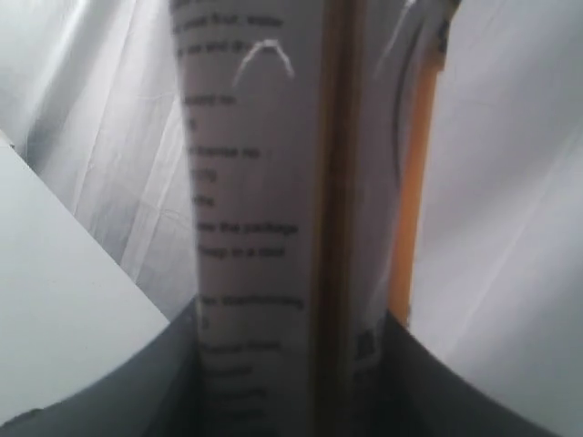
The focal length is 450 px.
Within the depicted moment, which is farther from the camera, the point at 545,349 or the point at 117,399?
the point at 545,349

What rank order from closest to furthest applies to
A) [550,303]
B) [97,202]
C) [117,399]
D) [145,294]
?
[117,399] → [550,303] → [145,294] → [97,202]

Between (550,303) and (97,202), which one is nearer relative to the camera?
(550,303)

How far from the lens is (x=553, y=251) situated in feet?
1.34

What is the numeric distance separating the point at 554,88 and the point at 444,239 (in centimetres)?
17.4

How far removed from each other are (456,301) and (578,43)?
266 millimetres

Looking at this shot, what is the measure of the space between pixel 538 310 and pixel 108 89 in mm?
755

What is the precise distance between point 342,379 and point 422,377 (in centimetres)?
2.0

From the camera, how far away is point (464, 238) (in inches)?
18.09

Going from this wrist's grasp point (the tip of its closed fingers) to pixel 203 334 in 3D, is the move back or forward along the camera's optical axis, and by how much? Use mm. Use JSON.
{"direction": "back", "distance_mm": 34}

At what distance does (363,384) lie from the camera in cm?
9.3

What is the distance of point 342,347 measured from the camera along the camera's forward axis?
0.09 metres

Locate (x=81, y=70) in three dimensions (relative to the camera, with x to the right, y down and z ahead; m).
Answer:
(-0.400, -0.244, 0.864)

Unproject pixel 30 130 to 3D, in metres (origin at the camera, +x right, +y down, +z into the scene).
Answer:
(-0.554, -0.145, 0.965)

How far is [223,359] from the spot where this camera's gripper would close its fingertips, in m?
0.04

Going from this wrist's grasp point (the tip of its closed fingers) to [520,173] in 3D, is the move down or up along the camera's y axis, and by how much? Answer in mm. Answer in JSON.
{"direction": "up", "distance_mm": 56}

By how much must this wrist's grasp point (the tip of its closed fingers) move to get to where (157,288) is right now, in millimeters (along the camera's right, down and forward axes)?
(-224, 118, 636)

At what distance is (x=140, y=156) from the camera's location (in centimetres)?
79.0

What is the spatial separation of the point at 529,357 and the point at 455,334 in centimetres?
6.9

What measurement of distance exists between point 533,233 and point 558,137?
3.55 inches

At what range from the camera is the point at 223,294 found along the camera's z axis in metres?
0.08

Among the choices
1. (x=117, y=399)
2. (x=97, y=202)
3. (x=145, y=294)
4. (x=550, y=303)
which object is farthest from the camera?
(x=97, y=202)

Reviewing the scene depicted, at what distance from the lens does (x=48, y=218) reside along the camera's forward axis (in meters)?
0.78

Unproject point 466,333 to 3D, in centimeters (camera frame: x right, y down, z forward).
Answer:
(17.7, 13.7, 45.7)

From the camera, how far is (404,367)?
0.08 meters

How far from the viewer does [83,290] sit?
0.63 m

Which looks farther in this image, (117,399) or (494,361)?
(494,361)
